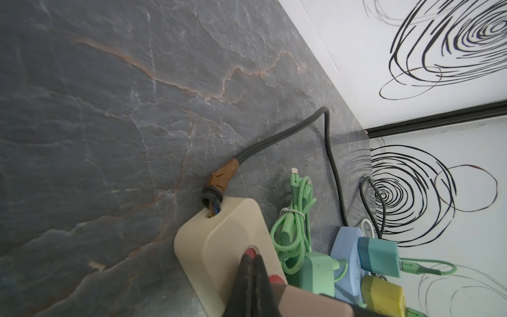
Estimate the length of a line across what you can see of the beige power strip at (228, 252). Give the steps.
Actual span ≈ 5.2 cm
Opposite edges: (186, 274), (269, 233)
Apparent span = sqrt((269 - 186)^2 + (274 - 233)^2) = 93 px
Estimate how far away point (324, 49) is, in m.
0.347
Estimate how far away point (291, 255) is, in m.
0.141
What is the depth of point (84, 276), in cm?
7.2
